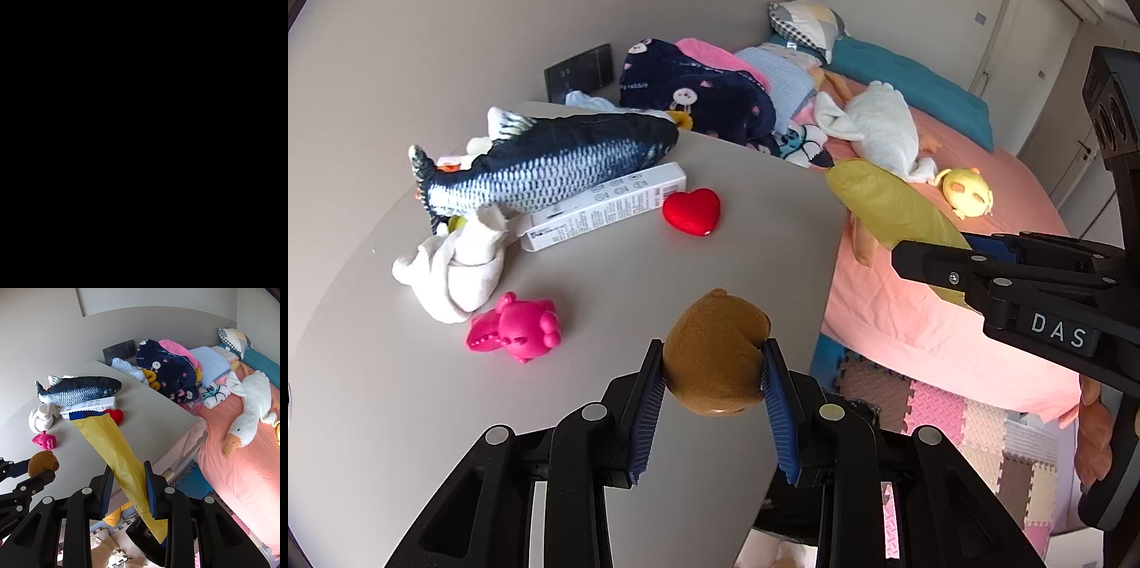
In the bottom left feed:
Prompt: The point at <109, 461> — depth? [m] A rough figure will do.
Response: 0.11 meters

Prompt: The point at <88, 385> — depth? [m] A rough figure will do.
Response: 0.27 meters

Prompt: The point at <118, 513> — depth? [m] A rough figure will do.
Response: 0.75 meters

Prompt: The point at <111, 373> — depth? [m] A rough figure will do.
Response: 0.41 meters

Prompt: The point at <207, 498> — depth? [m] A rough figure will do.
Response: 0.07 meters

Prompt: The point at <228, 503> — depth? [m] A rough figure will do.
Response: 0.67 meters

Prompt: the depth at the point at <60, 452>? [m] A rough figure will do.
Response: 0.24 meters

